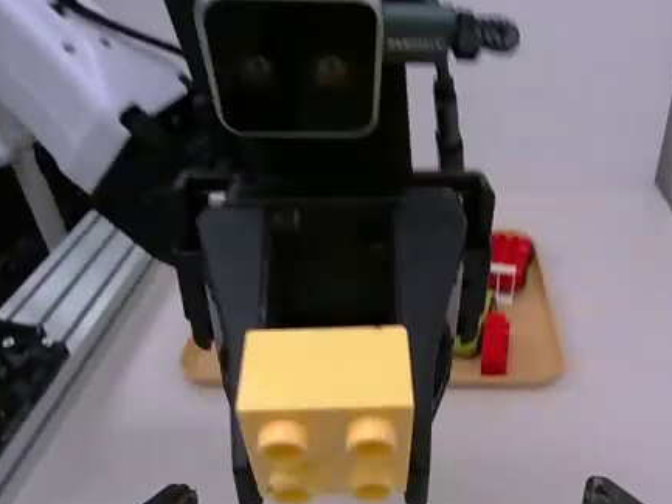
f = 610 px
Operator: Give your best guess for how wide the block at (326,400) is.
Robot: 1.2 inches
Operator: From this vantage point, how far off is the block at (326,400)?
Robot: 4.3 inches
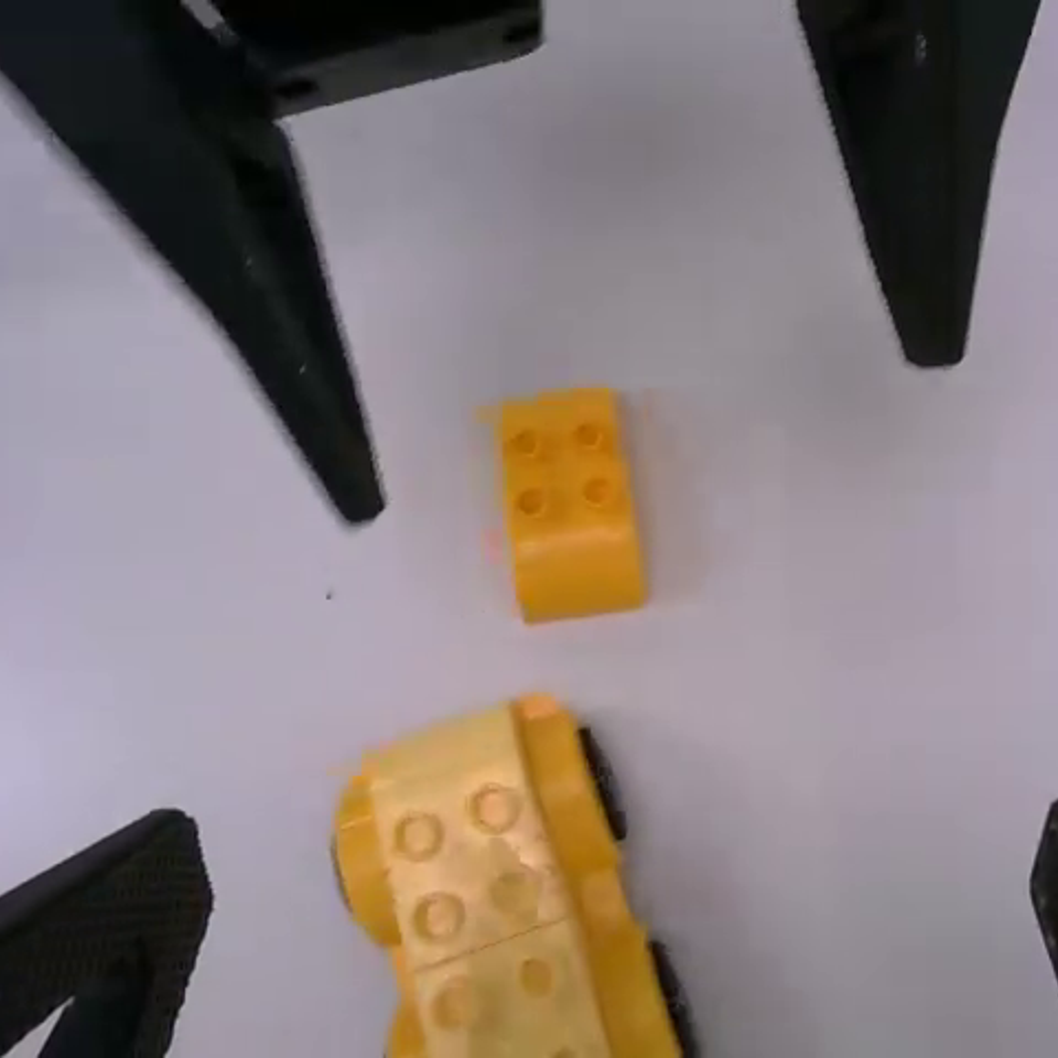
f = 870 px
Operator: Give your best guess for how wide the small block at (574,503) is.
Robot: 1.2 inches
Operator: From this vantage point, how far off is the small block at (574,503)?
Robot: 8.3 inches
